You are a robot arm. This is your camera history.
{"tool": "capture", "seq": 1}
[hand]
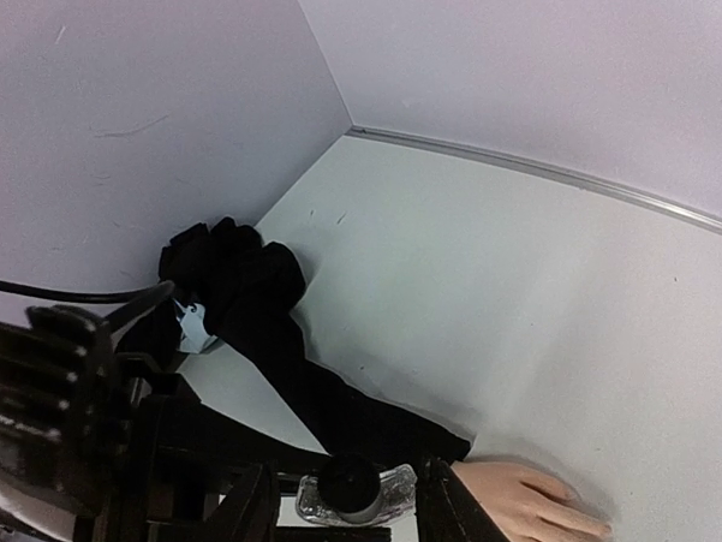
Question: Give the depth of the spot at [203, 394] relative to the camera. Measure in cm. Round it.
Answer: 53 centimetres.

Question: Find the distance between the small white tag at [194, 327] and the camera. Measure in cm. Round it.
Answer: About 52 centimetres from the camera.

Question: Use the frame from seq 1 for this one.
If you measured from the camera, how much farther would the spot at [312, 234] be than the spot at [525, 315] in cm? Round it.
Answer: 20 centimetres farther.

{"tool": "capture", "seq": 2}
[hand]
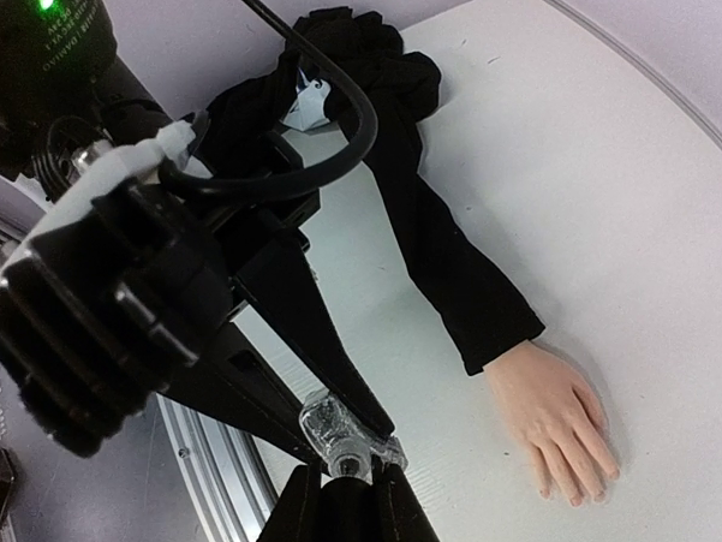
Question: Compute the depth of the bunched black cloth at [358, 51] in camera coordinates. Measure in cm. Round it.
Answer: The depth is 50 centimetres.

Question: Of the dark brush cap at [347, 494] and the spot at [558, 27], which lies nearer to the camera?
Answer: The closer one is the dark brush cap at [347, 494].

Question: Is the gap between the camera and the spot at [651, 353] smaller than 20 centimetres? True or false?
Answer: false

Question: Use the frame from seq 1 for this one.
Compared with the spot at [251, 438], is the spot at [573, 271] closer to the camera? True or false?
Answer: false

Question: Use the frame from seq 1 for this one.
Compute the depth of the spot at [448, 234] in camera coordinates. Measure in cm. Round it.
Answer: That's 56 centimetres.

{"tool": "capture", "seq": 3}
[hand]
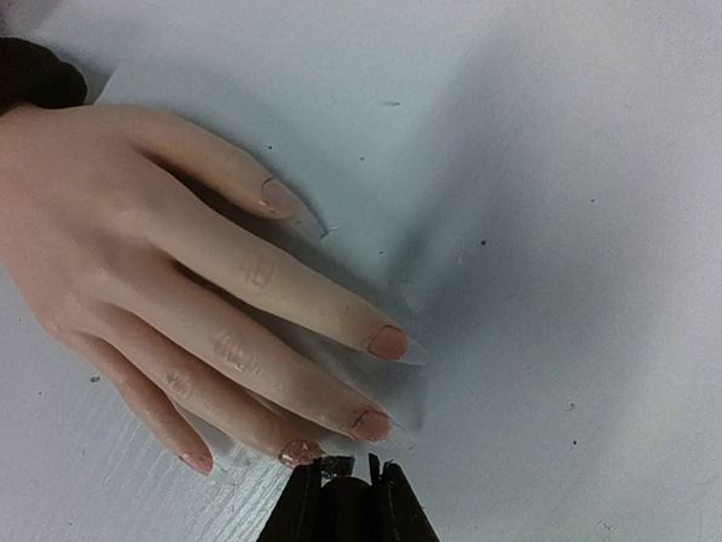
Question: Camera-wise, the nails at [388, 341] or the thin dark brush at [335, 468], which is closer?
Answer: Pretty sure it's the thin dark brush.

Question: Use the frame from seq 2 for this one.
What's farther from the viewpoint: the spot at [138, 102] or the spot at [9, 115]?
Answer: The spot at [138, 102] is the more distant one.

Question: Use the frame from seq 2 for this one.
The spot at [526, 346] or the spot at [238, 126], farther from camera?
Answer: The spot at [238, 126] is farther.

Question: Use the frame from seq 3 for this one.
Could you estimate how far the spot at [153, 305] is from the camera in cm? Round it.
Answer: Somewhere near 10 centimetres.

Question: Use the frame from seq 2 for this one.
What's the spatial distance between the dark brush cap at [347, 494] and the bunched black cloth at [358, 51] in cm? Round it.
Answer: Around 54 centimetres.

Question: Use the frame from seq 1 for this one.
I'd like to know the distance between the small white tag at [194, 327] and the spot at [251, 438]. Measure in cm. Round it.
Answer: They're about 43 centimetres apart.

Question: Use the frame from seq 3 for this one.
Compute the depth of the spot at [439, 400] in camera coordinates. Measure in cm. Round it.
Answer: The spot at [439, 400] sits about 12 centimetres away.

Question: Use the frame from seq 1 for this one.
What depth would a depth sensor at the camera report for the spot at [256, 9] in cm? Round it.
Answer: The spot at [256, 9] sits about 58 centimetres away.

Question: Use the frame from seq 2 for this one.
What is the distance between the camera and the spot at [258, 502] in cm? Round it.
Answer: Maybe 37 centimetres.

